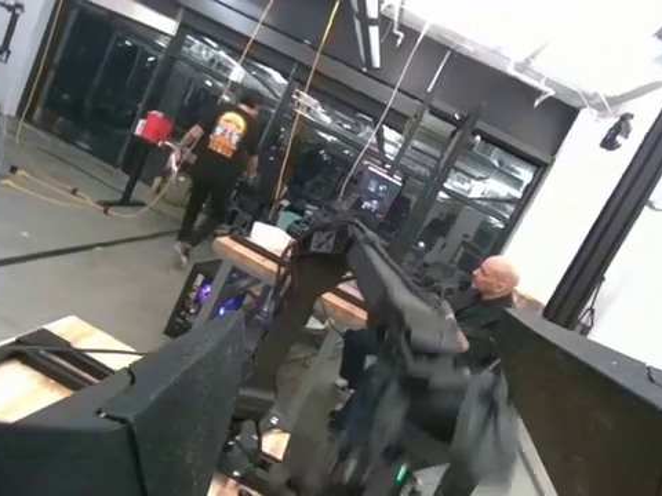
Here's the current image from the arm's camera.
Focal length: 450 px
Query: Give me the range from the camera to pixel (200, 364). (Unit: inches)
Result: About 3 in from the camera.
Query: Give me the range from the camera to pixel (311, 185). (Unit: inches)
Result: About 180 in from the camera.
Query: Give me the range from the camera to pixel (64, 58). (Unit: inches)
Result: About 197 in from the camera.
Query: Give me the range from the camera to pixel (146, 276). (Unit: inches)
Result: About 136 in from the camera.
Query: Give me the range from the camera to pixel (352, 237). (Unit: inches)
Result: About 22 in from the camera.
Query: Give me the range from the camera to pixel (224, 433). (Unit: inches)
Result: About 4 in from the camera.
